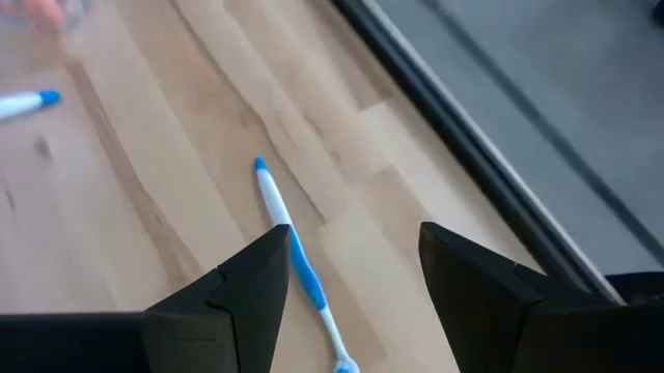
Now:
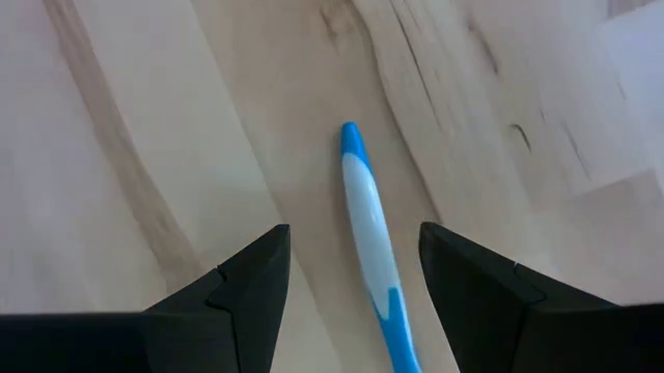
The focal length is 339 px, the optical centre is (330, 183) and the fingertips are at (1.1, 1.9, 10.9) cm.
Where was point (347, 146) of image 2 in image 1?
[258, 166]
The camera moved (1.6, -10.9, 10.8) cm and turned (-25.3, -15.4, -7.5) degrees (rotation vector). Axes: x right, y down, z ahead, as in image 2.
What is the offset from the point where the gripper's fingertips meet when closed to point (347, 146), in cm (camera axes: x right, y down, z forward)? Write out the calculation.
In image 1: (258, 166)
Lens distortion: small
With the camera's turn undone = (258, 166) rotated by (25.3, 15.4, 7.5) degrees = (362, -1)
Parallax in y = -1 - 146 = -147 px
Pixels from centre = -1 - 183 = -184 px
Depth = (focal length * move down - pixels from centre * move ahead) / parallax = (339 * (-10.9) - (-184) * 10.8) / (-147) = (-3695.1 - (-1987.2)) / (-147) = -1707.9 / (-147) = 11.6 cm
Right of the camera = (x - centre x) * depth / focal length = (347 - 330) * 11.6 / 339 = 0.6 cm
Down from the camera = (y - centre y) * depth / focal length = (146 - 183) * 11.6 / 339 = -1.3 cm
Offset = (right, down, depth) - fingertips = (0.6, -1.3, 11.6) - (1.1, 1.9, 10.9) = (-0.5, -3.2, 0.7) cm
Between the fingers? no
